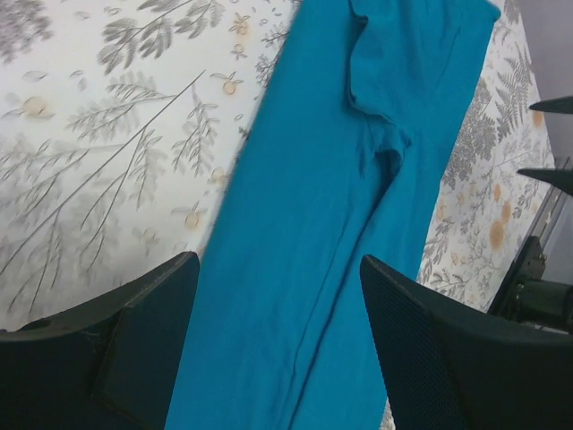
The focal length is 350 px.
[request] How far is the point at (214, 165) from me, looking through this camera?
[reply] In camera coordinates, the point at (214, 165) has a depth of 21.9 centimetres.
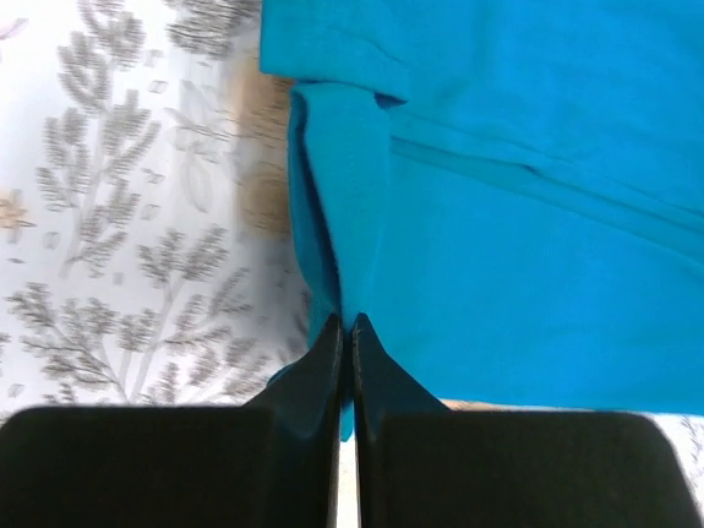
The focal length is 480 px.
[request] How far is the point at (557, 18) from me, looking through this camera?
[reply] In camera coordinates, the point at (557, 18) has a depth of 22.0 centimetres.
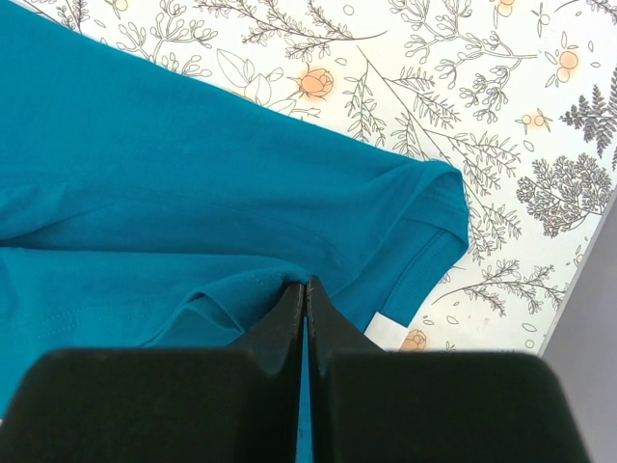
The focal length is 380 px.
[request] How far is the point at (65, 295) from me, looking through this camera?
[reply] In camera coordinates, the point at (65, 295) has a depth of 21.0 centimetres.
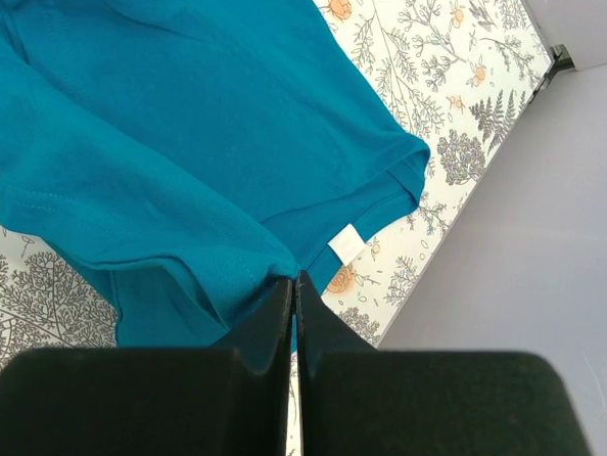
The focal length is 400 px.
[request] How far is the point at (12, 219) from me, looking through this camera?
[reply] In camera coordinates, the point at (12, 219) has a depth of 19.3 centimetres.
